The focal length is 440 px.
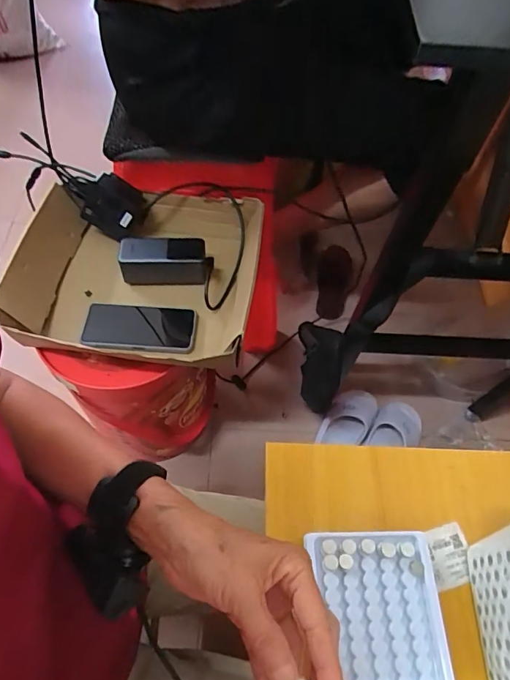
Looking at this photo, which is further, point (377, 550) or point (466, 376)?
point (466, 376)

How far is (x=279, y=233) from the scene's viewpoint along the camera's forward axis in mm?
881

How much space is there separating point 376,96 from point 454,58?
9.39 inches

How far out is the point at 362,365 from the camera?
1072mm

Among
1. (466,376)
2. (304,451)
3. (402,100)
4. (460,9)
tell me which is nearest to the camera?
(304,451)

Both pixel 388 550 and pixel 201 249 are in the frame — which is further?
pixel 201 249

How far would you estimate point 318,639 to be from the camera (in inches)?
9.08

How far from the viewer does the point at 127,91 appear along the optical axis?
60.2cm

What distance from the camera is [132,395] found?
2.102 feet

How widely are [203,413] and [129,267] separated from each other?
12.11 inches

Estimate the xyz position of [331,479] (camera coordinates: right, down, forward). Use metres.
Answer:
(0.073, 0.135, 0.415)

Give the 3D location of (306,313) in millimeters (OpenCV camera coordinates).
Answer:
(132, -62, 1151)

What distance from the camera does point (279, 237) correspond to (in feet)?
2.925

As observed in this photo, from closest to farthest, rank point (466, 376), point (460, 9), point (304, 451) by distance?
point (304, 451)
point (460, 9)
point (466, 376)

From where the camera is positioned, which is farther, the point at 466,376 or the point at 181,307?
the point at 466,376

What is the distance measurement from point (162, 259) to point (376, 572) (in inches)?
19.77

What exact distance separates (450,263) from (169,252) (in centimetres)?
38.9

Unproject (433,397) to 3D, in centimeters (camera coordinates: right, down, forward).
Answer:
(41.4, 13.9, 103.1)

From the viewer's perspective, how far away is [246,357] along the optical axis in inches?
40.44

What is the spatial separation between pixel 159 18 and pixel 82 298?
365 mm

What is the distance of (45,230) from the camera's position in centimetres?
68.9

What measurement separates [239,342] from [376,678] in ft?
1.292

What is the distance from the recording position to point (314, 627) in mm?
234
